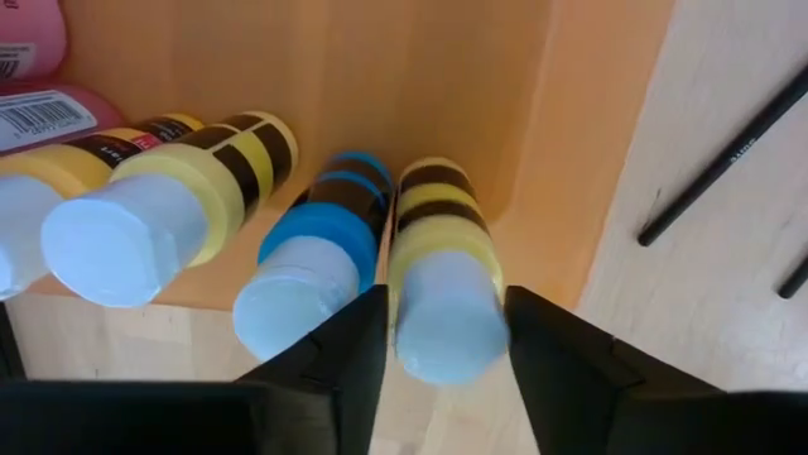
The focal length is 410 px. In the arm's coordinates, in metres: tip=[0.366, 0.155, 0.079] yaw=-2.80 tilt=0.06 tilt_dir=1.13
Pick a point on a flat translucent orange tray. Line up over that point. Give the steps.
Flat translucent orange tray: at (379, 76)
Spot straight below the gripper: (445, 302)
Offset right in the image ≈ -0.025 m
Offset up in the image ≈ 0.055 m
Image right, in the arm's axes = (cos(yaw), sin(yaw)) = (cos(-2.80), sin(-2.80)) = (-0.942, -0.335)
Image up, in the arm's axes = (-sin(yaw), cos(yaw)) = (0.335, -0.942)
Move = offset right × image right + offset up × image up = -0.025 × (-0.942, -0.335) + 0.055 × (0.335, -0.942) = (0.042, -0.043) m
Goal = tip + move = (0.366, 0.155) + (0.042, -0.043) = (0.408, 0.112) m
Length of the move = √(0.042² + (-0.043)²) = 0.060 m
Lined up before moving (within 0.02 m)? 0.060 ≥ 0.02, so no
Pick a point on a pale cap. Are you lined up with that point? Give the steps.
Pale cap: at (442, 292)
Spot straight below the gripper: (445, 302)
Offset right in the image ≈ -0.001 m
Offset up in the image ≈ 0.011 m
Image right, in the arm's axes = (cos(yaw), sin(yaw)) = (cos(-2.80), sin(-2.80)) = (-0.942, -0.335)
Image up, in the arm's axes = (-sin(yaw), cos(yaw)) = (0.335, -0.942)
Move = offset right × image right + offset up × image up = -0.001 × (-0.942, -0.335) + 0.011 × (0.335, -0.942) = (0.005, -0.010) m
Goal = tip + move = (0.366, 0.155) + (0.005, -0.010) = (0.371, 0.145) m
Length of the move = √(0.005² + (-0.010)²) = 0.011 m
Lined up (within 0.02 m)? 0.011 < 0.02, so yes
